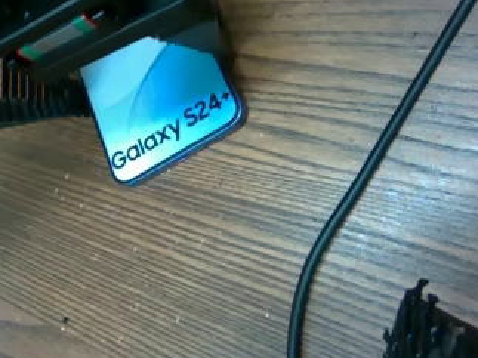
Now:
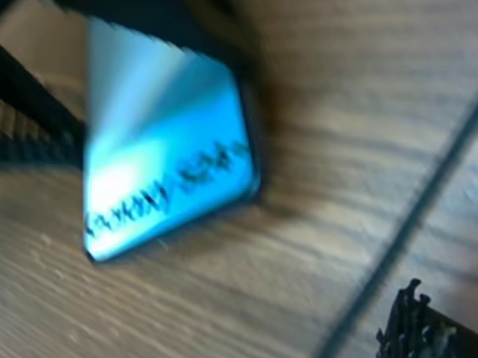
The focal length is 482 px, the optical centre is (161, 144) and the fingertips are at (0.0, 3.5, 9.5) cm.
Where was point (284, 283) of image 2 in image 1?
[286, 191]
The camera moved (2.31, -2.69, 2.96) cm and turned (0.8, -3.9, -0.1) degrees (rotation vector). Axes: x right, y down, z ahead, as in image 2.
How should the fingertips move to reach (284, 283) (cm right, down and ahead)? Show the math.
Same point in image 1: (286, 191)
Lens distortion: small
Without the rotation = (286, 191) rotated by (-0.8, 3.9, 0.1) degrees = (322, 199)
Parallax in y = 199 - 283 = -84 px
Pixels from centre = 199 - 144 = 55 px
Depth = (focal length * move down - pixels from centre * move ahead) / parallax = (482 * (-2.69) - 55 * 2.96) / (-84) = (-1296.58 - 162.8) / (-84) = -1459.38 / (-84) = 17.4 cm
Right of the camera = (x - centre x) * depth / focal length = (284 - 161) * 17.4 / 482 = 4.4 cm
Down from the camera = (y - centre y) * depth / focal length = (283 - 144) * 17.4 / 482 = 5.0 cm
Offset = (right, down, depth) - fingertips = (4.4, 5.0, 17.4) - (0.0, 3.5, 9.5) = (4.4, 1.5, 7.9) cm
Between the fingers? no
